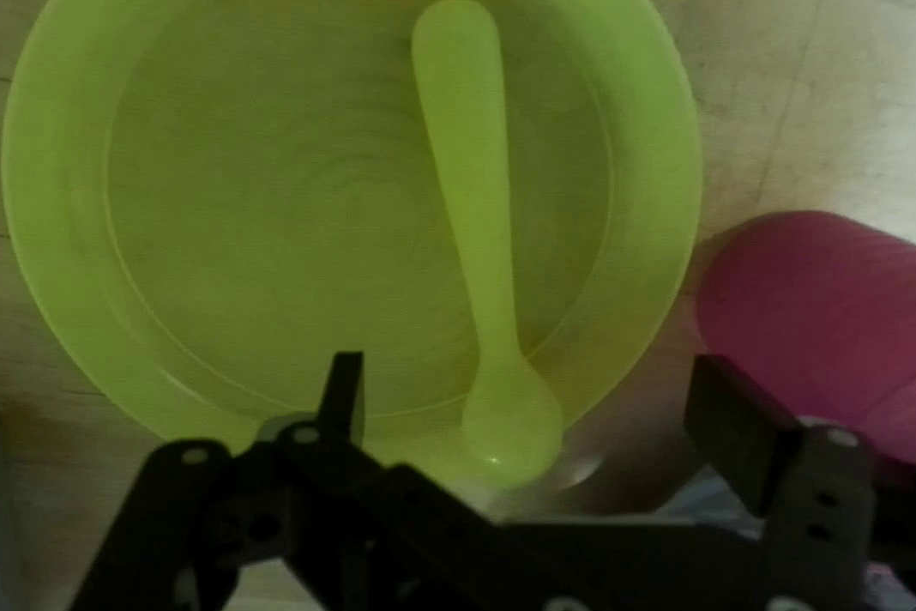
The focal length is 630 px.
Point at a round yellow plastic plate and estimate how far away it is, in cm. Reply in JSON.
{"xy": [238, 214], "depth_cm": 18.6}
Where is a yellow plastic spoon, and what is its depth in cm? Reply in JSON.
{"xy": [485, 249], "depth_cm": 19.0}
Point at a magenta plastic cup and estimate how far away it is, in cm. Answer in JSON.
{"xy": [838, 317], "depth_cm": 15.3}
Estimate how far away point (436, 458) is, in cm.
22.2
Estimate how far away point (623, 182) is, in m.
0.188
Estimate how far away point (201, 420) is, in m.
0.210
